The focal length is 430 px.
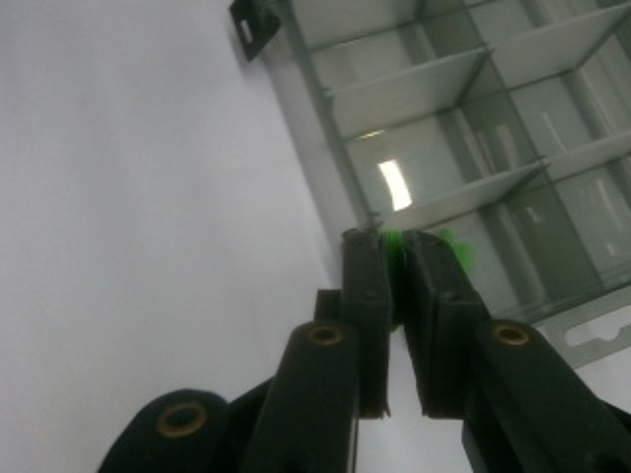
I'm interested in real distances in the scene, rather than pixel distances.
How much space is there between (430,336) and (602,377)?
14.1 centimetres

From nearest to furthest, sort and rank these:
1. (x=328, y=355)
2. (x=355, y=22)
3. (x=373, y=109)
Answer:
(x=328, y=355) → (x=373, y=109) → (x=355, y=22)

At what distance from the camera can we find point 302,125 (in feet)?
0.629

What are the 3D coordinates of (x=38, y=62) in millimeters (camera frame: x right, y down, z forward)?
(-125, -79, 204)

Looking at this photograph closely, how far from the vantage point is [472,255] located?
0.574ft

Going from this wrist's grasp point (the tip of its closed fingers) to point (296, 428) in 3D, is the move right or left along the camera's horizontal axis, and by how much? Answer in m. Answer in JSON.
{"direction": "left", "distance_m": 0.021}

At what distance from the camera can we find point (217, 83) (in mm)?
198

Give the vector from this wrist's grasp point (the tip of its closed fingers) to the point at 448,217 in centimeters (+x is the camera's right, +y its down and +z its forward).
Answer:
(3.7, -1.4, 6.3)

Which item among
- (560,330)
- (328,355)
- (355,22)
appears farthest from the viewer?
(355,22)

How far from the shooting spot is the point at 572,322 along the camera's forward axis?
0.134 m

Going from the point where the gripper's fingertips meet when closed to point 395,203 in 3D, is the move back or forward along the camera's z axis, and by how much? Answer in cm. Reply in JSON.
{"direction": "forward", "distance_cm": 7.1}

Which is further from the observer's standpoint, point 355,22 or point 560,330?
point 355,22

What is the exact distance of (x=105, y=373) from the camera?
0.172m

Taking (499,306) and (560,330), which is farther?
(499,306)

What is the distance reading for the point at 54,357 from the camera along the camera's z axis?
17.4cm

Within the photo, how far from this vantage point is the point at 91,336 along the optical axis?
17.5 cm

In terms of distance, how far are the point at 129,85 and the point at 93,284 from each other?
90 millimetres

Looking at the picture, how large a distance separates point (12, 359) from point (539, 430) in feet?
0.629

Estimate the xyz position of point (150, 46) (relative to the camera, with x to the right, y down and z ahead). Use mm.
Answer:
(-75, -88, 204)

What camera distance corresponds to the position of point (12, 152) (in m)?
0.194

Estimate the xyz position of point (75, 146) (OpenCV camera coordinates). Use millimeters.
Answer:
(-103, -39, 194)

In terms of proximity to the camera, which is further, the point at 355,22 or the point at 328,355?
the point at 355,22

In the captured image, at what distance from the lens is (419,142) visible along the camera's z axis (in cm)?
18.7

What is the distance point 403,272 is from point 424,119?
0.123m

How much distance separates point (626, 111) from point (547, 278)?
0.095m

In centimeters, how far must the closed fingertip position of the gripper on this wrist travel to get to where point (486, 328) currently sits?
4.7

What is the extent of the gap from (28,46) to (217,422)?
0.722ft
